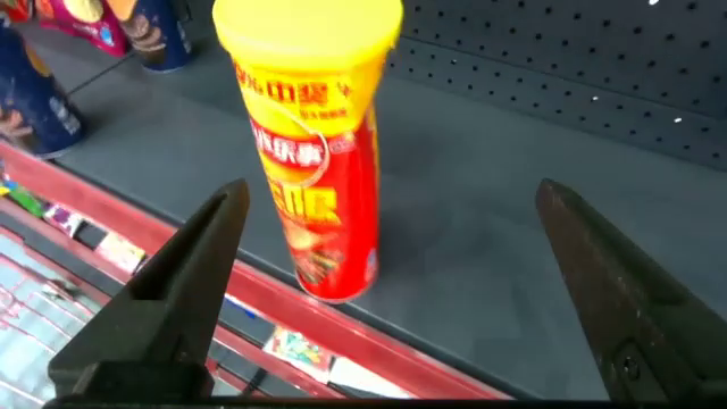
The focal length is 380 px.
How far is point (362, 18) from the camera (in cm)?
12.1
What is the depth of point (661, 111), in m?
0.352
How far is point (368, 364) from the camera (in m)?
0.259
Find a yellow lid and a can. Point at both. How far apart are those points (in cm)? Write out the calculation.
Yellow lid: pixel (289, 34), depth ≈ 11.6 cm
Can: pixel (309, 47), depth ≈ 11.4 cm
Difference in the image plane ≈ 0.8 cm
Depth difference = 11.6 − 11.4 = 0.2 cm
Straight-line distance = √(difference in the image plane² + depth difference²) = √(0.8² + 0.2²) = 0.8 cm
